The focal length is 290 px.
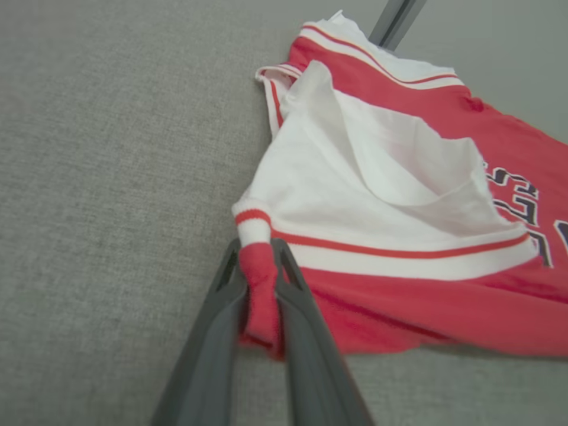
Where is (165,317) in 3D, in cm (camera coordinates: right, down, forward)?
(-4.3, 3.8, 10.2)

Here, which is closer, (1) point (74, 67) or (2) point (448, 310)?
(2) point (448, 310)

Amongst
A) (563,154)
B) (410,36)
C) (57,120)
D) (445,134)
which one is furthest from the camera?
(410,36)

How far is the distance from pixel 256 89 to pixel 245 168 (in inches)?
2.79

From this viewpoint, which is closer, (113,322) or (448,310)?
(113,322)

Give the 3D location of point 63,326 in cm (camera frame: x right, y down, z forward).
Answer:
(-7.4, 3.8, 8.9)

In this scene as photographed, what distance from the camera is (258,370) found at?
0.343ft

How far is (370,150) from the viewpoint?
0.165 metres

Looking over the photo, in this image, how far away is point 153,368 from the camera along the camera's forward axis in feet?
0.306

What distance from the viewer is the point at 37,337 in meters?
0.085

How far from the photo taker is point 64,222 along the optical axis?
0.106 meters

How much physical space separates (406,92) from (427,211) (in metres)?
0.138

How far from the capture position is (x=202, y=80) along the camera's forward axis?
0.589 ft

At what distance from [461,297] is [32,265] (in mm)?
179

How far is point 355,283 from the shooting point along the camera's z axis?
0.414ft

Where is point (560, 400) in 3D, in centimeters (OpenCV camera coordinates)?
(14.4, 9.8, 14.5)

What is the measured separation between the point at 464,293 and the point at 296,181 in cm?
9.5

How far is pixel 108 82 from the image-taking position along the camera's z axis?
15.3cm

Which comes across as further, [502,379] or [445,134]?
[445,134]

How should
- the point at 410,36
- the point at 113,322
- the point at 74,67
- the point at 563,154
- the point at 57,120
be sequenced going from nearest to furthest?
1. the point at 113,322
2. the point at 57,120
3. the point at 74,67
4. the point at 563,154
5. the point at 410,36

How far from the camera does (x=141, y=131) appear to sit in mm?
141

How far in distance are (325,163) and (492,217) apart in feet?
0.303

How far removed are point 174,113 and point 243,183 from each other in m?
0.056
